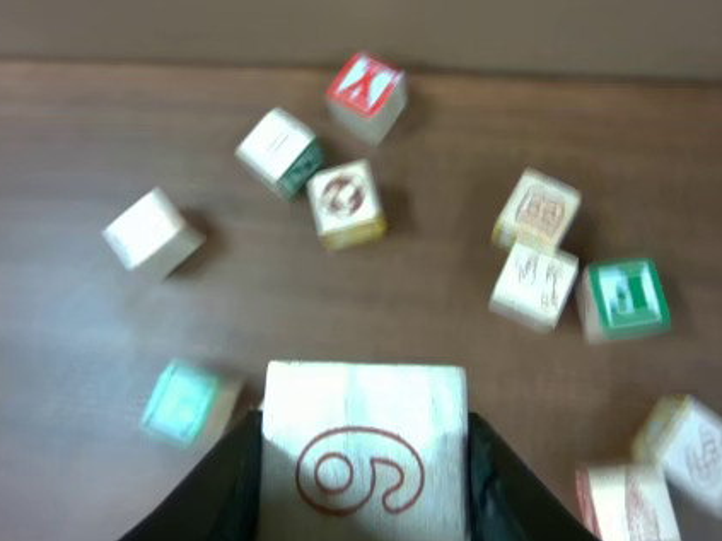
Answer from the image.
Which object has the smaller footprint in reality, the red animal drawing at (342,495) or the baseball cube at (367,98)?
A. the baseball cube B. the red animal drawing
B
The green-and-white cube at (622,297) is the target. Which way does the baseball cube at (367,98) have to move in the image to reach it, right or left?
A. left B. right
B
The green-and-white cube at (622,297): which way does the red animal drawing at (342,495) have to move to get there, right or left?
A. right B. left
A
The red animal drawing at (342,495) stays put; to reach it, must the green-and-white cube at (622,297) move farther from the camera or closer to it?
A. farther B. closer
B
If someone slid the baseball cube at (367,98) over to the green-and-white cube at (622,297), would it travel up or down in the frame?
A. down B. up
A
Looking at the red animal drawing at (342,495), would the baseball cube at (367,98) have to come closer to the camera or go farther from it to end up there?
A. farther B. closer
B
